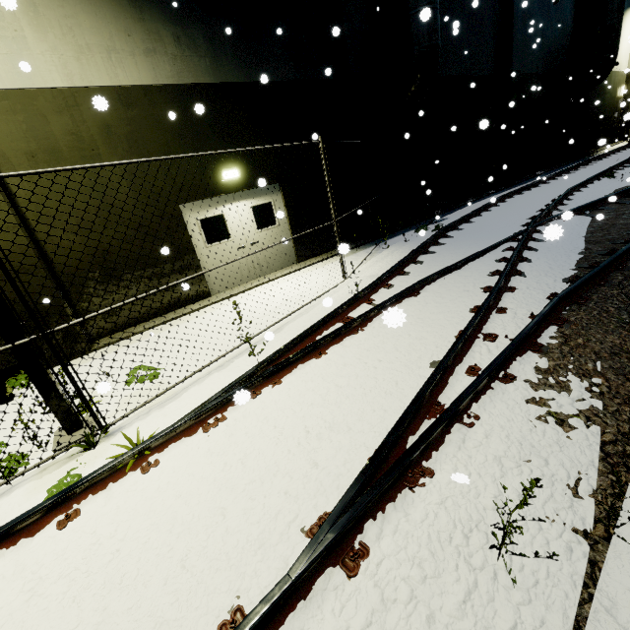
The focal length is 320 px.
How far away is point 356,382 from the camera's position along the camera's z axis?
12.2ft

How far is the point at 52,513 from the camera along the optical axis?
9.16 feet

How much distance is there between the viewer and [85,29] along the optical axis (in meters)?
6.21

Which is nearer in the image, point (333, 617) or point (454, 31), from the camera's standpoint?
point (333, 617)

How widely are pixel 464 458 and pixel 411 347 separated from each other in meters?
1.77

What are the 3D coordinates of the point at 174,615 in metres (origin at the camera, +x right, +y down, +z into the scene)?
(-0.86, 1.85, 1.94)

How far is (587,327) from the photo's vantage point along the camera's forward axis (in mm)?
3820

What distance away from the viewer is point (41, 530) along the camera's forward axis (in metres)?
2.72

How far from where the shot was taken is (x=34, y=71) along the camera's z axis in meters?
5.93

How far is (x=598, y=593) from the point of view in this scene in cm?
178

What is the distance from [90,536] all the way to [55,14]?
8.75 metres

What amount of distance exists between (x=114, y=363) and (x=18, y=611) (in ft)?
14.8

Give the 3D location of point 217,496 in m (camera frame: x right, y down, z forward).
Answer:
(-0.84, 1.55, 2.69)

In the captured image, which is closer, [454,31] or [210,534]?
[210,534]

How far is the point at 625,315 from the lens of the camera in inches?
155

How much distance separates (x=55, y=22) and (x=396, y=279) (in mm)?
8163

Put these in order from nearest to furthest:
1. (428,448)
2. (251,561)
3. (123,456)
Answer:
1. (251,561)
2. (428,448)
3. (123,456)

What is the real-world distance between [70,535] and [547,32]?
84.8ft

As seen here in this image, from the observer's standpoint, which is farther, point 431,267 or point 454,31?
point 454,31

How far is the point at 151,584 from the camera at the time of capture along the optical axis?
2148 millimetres

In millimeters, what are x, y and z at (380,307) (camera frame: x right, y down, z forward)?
(1068, -120, 5141)

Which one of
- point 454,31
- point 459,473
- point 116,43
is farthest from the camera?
point 454,31

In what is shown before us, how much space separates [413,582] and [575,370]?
2.69 metres
